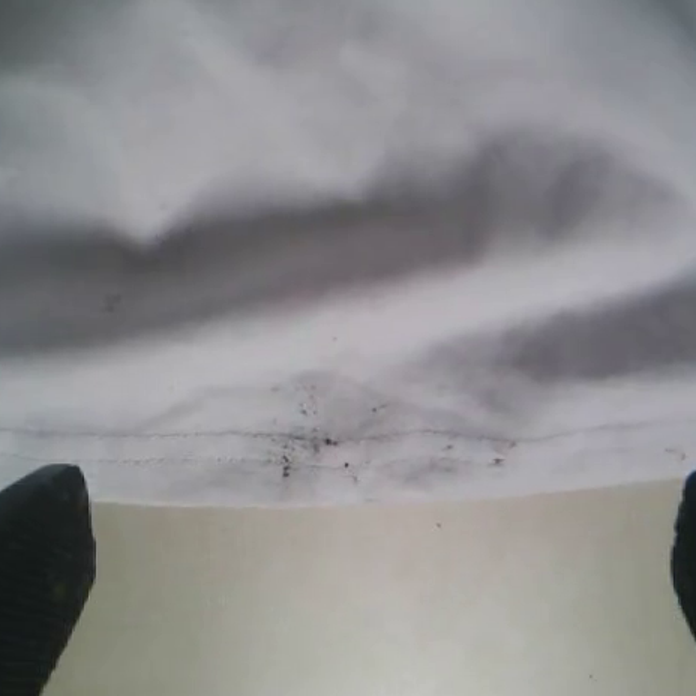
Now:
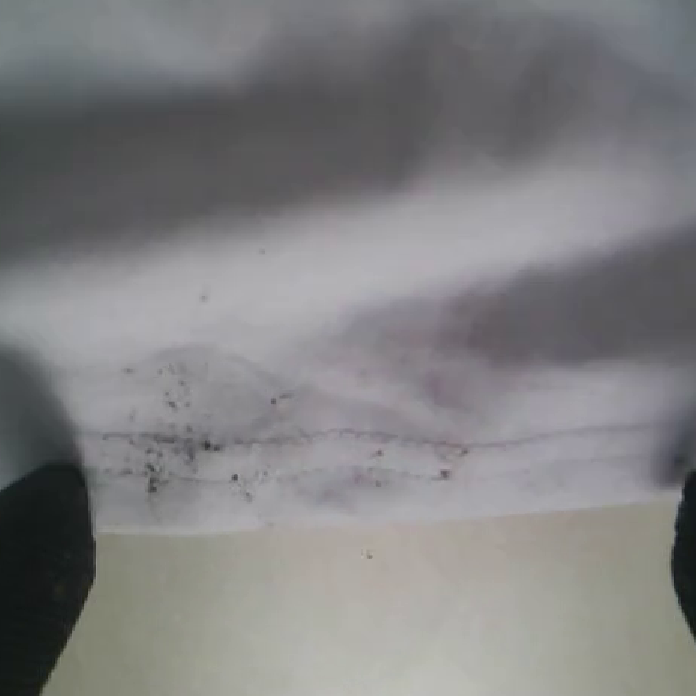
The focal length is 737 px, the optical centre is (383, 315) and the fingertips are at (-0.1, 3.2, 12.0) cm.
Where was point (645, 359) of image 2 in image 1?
[648, 376]
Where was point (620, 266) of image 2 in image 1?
[628, 308]
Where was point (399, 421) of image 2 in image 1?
[465, 423]
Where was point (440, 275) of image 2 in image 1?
[497, 317]
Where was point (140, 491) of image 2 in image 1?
[276, 475]
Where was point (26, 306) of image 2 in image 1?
[212, 346]
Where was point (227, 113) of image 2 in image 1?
[350, 214]
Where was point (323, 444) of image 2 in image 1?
[409, 441]
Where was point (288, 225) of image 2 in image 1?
[391, 288]
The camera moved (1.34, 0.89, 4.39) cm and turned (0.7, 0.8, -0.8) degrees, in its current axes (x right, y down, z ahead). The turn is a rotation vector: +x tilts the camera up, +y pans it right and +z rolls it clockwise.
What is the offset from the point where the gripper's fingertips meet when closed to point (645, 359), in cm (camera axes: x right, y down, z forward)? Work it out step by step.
Same point in image 1: (648, 376)
Lens distortion: small
With the camera's turn undone = (648, 376) rotated by (-0.7, -0.8, 0.8) degrees = (636, 388)
Shift in y = 388 - 359 = 29 px
Pixels from centre = 388 - 315 = 73 px
Depth = (focal length * move down - pixels from centre * move ahead) / shift = (737 * 0.89 - 73 * 4.39) / 29 = (655.93 - 320.47) / 29 = 335.46 / 29 = 11.6 cm
Right of the camera = (x - centre x) * depth / focal length = (645 - 383) * 11.6 / 737 = 4.1 cm
Down from the camera = (y - centre y) * depth / focal length = (359 - 315) * 11.6 / 737 = 0.7 cm
Offset = (right, down, depth) - fingertips = (4.1, 0.7, 11.6) - (-0.1, 3.2, 12.0) = (4.2, -2.5, -0.4) cm
Would closing now pinch that exact spot? no
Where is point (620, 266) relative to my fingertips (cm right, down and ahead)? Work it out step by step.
Same point in image 1: (628, 308)
Lens distortion: small
With the camera's turn undone = (628, 308) rotated by (-0.7, -0.8, 0.8) degrees = (617, 320)
Shift in y = 320 - 266 = 54 px
Pixels from centre = 320 - 315 = 5 px
Depth = (focal length * move down - pixels from centre * move ahead) / shift = (737 * 0.89 - 5 * 4.39) / 54 = (655.93 - 21.95) / 54 = 633.98 / 54 = 11.7 cm
Right of the camera = (x - centre x) * depth / focal length = (620 - 383) * 11.7 / 737 = 3.8 cm
Down from the camera = (y - centre y) * depth / focal length = (266 - 315) * 11.7 / 737 = -0.8 cm
Offset = (right, down, depth) - fingertips = (3.8, -0.8, 11.7) - (-0.1, 3.2, 12.0) = (3.9, -4.0, -0.3) cm
Would closing now pinch that exact spot? no
